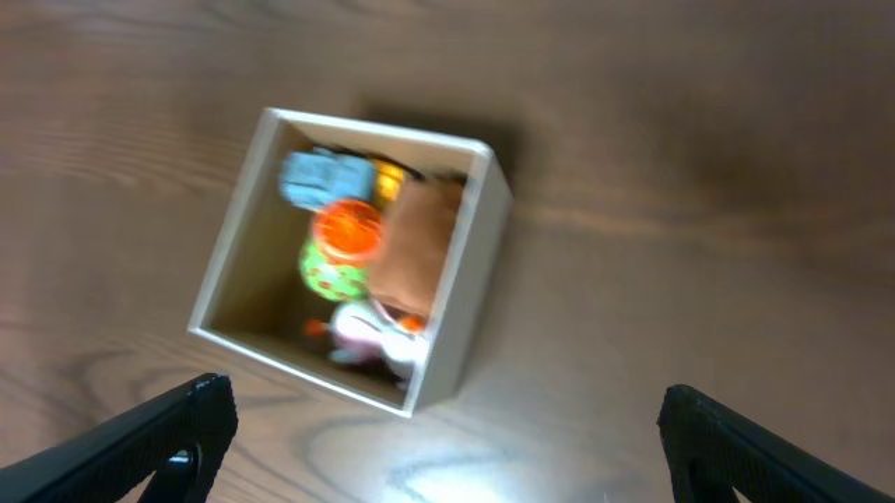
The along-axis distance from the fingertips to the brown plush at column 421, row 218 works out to 0.233 metres.
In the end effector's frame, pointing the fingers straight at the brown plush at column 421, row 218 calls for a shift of 0.017 metres left and 0.044 metres down.
